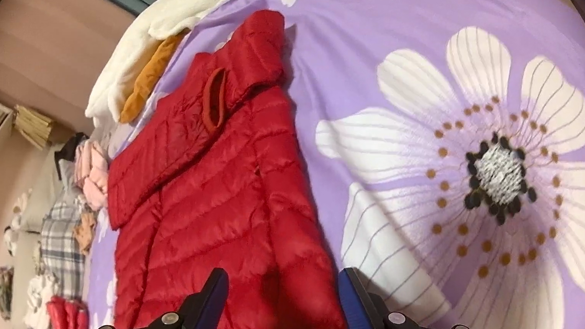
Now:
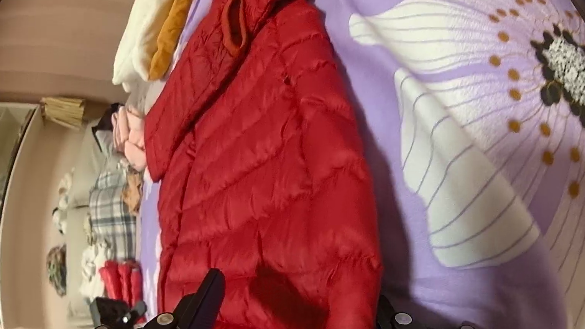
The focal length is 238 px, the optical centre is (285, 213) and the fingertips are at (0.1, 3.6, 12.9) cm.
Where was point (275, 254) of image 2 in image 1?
[244, 319]
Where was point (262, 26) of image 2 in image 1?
[239, 108]
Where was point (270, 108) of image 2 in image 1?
[239, 193]
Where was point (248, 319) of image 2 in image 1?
out of view
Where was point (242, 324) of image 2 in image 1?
out of view
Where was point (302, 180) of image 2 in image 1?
[269, 263]
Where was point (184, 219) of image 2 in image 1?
[150, 279]
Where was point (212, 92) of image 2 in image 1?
[184, 162]
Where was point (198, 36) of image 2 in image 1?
[179, 102]
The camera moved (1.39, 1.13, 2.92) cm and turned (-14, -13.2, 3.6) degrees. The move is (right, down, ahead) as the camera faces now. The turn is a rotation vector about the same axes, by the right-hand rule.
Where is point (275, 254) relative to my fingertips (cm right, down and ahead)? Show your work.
Same point in image 1: (244, 319)
Lens distortion: too large to triangulate
Depth by eye ≈ 12.4 cm
Right of the camera = (x − centre x) × depth ÷ focal length = (275 − 285) × 12.4 ÷ 238 = -0.5 cm
Down from the camera = (y − centre y) × depth ÷ focal length = (254 − 213) × 12.4 ÷ 238 = 2.1 cm
From the fingertips = (right, down, depth) − fingertips = (-0.5, 2.1, 12.4) − (0.1, 3.6, 12.9) = (-0.6, -1.5, -0.5) cm
Between the fingers? maybe
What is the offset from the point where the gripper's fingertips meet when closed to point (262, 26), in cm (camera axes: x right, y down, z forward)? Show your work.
Same point in image 1: (239, 108)
Lens distortion: large, but it has little effect on this depth
Corrected for the turn = (239, 108) rotated by (14, 13.2, -3.6) degrees = (283, 34)
Disparity in x = 283 − 262 = 21 px
Pixels from centre = 283 − 285 = -2 px
Depth = (focal length × move right − pixels from centre × move ahead) ÷ disparity = (238 × 1.39 − (-2) × 2.92) ÷ 21 = (330.82 − (-5.84)) ÷ 21 = 336.66 ÷ 21 = 16.0 cm
Right of the camera ≈ -2.0 cm
Down from the camera ≈ -16.3 cm
From the fingertips = (right, down, depth) − fingertips = (-2.0, -16.3, 16.0) − (0.1, 3.6, 12.9) = (-2.1, -19.9, 3.1) cm
Between the fingers? no
